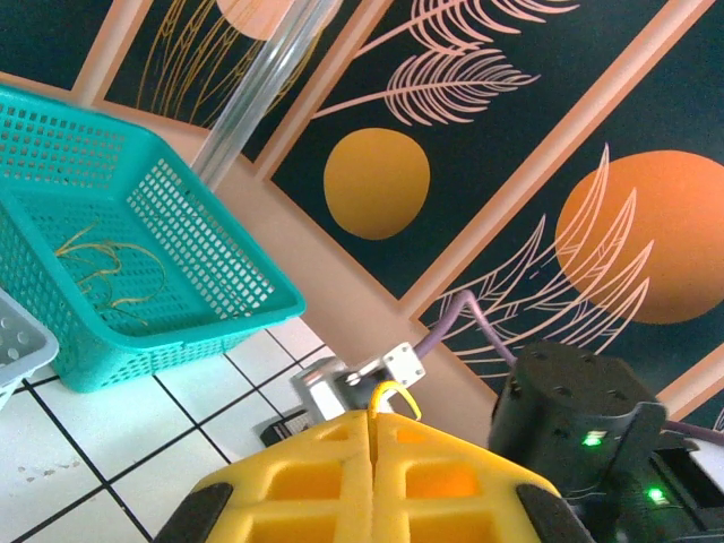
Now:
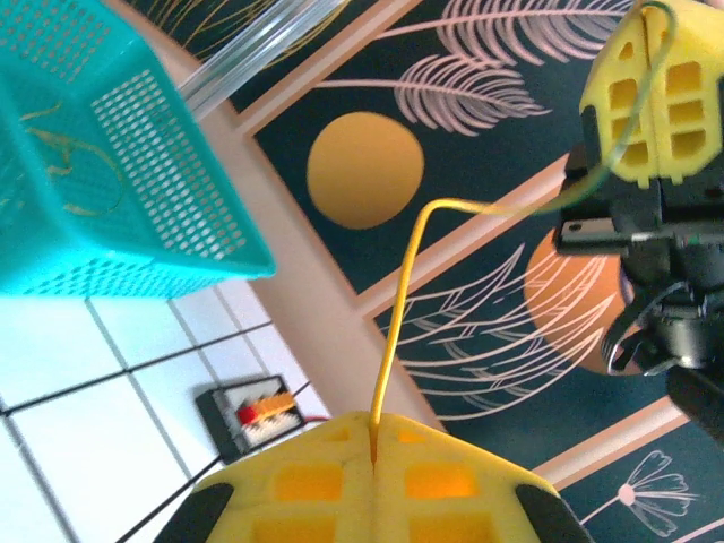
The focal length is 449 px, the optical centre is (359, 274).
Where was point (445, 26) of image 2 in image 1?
[416, 25]
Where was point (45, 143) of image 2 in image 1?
[96, 250]
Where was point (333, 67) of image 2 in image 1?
[323, 95]
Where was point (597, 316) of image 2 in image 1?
[640, 267]
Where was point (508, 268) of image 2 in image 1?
[536, 241]
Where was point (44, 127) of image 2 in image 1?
[93, 238]
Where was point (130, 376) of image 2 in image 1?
[201, 429]
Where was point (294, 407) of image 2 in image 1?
hidden
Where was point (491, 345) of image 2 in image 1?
[538, 319]
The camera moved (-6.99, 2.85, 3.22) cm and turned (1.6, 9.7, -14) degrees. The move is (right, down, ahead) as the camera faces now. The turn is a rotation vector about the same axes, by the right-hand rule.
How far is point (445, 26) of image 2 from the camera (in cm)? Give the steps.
Match in image 1: (416, 25)
Lens distortion: small
With the camera's turn undone = (416, 25) rotated by (-1.6, -9.7, 14) degrees = (395, 57)
Shift in x = 395 - 445 = -50 px
Pixels from centre = 395 - 359 = 36 px
Depth = (focal length · move right - pixels from centre · move ahead) / shift = (449 · (-6.99) - 36 · 3.22) / (-50) = (-3138.51 - 115.92) / (-50) = -3254.43 / (-50) = 65.1 cm
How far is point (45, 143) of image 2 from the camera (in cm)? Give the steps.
Match in image 1: (96, 250)
Lens distortion: small
With the camera's turn undone = (96, 250) rotated by (-1.6, -9.7, 14) degrees = (-2, 180)
Shift in x = -2 - 45 = -47 px
Pixels from centre = -2 - 359 = -361 px
Depth = (focal length · move right - pixels from centre · move ahead) / shift = (449 · (-6.99) - (-361) · 3.22) / (-47) = (-3138.51 - (-1162.42)) / (-47) = -1976.09 / (-47) = 42.0 cm
